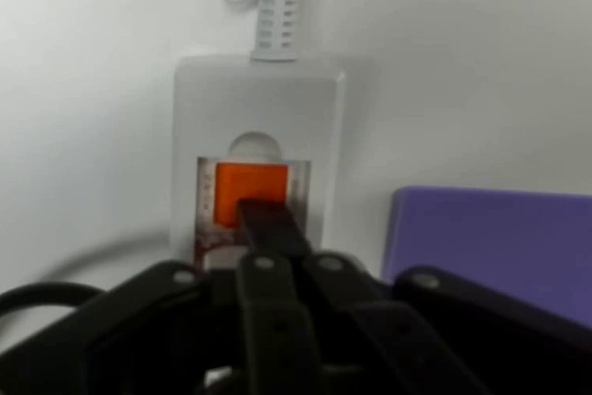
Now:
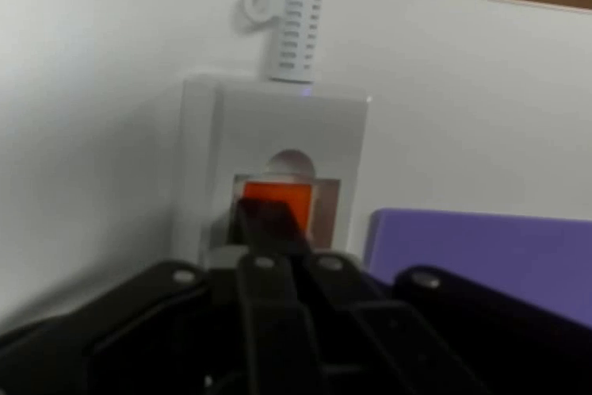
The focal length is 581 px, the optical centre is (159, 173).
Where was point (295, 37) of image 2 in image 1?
[271, 15]
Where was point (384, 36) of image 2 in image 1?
[395, 1]
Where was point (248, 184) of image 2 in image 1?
[220, 165]
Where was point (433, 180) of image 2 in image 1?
[466, 156]
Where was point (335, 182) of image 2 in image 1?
[306, 163]
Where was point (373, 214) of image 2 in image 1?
[395, 193]
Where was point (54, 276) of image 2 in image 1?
[70, 247]
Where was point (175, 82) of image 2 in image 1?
[168, 65]
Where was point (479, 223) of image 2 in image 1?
[529, 203]
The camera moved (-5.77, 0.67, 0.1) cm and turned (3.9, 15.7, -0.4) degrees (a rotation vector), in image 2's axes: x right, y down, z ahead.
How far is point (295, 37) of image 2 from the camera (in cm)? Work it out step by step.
In image 1: (271, 15)
Lens distortion: small
Corrected for the turn = (271, 15) rotated by (-3.9, -15.7, 0.4) degrees = (111, 59)
Parallax in x = 111 - 295 = -184 px
Pixels from centre = 111 - 159 = -48 px
Depth = (focal length * move right - pixels from centre * move ahead) / parallax = (581 * (-5.77) - (-48) * 0.1) / (-184) = (-3352.37 - (-4.8)) / (-184) = -3347.57 / (-184) = 18.2 cm
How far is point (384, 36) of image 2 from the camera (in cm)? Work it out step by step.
In image 1: (395, 1)
Lens distortion: small
Corrected for the turn = (395, 1) rotated by (-3.9, -15.7, 0.4) degrees = (223, 54)
Parallax in x = 223 - 384 = -161 px
Pixels from centre = 223 - 159 = 64 px
Depth = (focal length * move right - pixels from centre * move ahead) / parallax = (581 * (-5.77) - 64 * 0.1) / (-161) = (-3352.37 - 6.4) / (-161) = -3358.77 / (-161) = 20.9 cm
